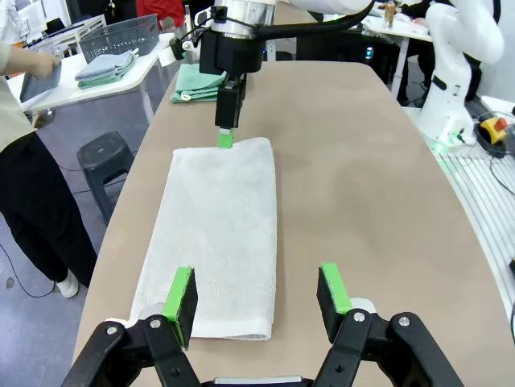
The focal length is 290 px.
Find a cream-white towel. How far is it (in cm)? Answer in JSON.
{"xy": [216, 225], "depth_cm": 42.3}
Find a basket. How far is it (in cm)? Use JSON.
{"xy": [122, 37], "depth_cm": 90.9}
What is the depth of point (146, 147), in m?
0.56
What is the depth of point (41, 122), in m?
2.52
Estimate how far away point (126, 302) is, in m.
0.34
